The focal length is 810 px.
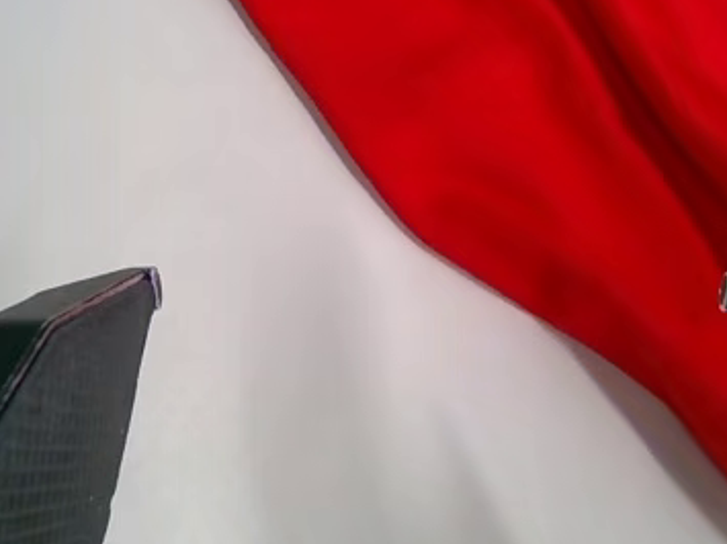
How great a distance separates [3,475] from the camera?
0.214 feet

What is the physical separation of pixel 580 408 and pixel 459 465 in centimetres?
3.0

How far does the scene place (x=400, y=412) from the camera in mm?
160

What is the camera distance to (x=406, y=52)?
209mm

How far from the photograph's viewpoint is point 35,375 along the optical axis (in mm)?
70

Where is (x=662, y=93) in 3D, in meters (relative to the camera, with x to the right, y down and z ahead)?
(0.080, -0.048, 0.207)

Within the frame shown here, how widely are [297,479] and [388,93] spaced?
9.9cm

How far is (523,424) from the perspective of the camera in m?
0.16

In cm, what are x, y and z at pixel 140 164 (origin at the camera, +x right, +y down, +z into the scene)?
(-4.9, -2.4, 17.8)

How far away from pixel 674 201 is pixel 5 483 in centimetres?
17.3

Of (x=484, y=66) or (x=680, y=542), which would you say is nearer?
(x=680, y=542)

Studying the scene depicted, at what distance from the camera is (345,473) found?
0.499 feet

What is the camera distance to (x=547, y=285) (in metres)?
0.18

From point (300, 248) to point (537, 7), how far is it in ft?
0.34

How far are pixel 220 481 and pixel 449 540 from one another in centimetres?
4.3

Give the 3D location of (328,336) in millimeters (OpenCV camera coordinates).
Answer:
(-7, 13, 166)

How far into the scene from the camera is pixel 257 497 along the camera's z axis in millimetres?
147

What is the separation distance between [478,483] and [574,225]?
0.07m

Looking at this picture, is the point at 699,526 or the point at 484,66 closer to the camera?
the point at 699,526

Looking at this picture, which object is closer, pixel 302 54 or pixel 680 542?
pixel 680 542

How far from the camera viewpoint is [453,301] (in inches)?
6.93
